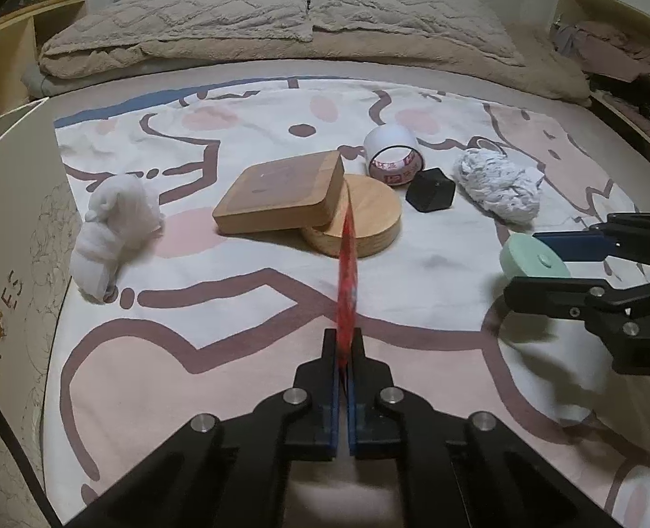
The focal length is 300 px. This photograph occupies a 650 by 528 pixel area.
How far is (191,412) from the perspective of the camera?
4.13 inches

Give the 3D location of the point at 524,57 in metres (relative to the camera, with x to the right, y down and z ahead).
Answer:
(0.648, -0.689, 0.624)

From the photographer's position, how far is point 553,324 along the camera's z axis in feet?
0.46

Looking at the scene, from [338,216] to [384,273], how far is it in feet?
0.14

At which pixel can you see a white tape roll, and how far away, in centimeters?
[394,155], 19.5 centimeters

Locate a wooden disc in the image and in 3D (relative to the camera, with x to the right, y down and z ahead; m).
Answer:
(367, 222), at (0.024, -0.024, 0.166)

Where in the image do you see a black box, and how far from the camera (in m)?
[432, 191], 0.192 m

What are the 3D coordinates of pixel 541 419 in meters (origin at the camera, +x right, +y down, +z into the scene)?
(0.108, 0.079, 0.103)

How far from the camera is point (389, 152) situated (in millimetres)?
195

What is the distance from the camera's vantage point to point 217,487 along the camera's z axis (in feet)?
0.18

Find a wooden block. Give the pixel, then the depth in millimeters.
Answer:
(286, 196), 158 millimeters

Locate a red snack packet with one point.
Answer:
(347, 270)

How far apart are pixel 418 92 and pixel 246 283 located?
0.32 m

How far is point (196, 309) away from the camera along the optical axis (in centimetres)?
13.9

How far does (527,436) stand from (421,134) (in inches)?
10.93

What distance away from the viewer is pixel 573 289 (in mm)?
93

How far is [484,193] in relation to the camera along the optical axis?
0.659ft

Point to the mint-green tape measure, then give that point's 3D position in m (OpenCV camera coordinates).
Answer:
(533, 261), at (0.107, -0.001, 0.124)

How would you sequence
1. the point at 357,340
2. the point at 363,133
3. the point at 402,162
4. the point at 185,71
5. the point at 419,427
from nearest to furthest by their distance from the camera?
the point at 419,427 → the point at 357,340 → the point at 402,162 → the point at 363,133 → the point at 185,71

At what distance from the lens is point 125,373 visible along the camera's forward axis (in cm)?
11.1

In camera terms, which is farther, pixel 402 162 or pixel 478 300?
pixel 402 162

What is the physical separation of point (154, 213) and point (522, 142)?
0.42 m

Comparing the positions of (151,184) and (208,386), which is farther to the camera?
(151,184)
